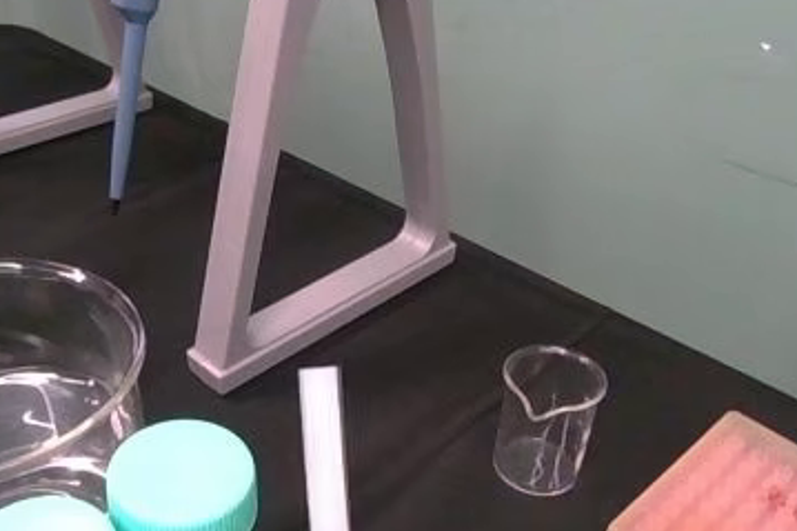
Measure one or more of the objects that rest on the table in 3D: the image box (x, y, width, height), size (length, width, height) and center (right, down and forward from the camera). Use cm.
1. small glass beaker: [493, 347, 115, 148], [3.8, 3.7, 4.9], [5.8, 6.4, 35.8] cm

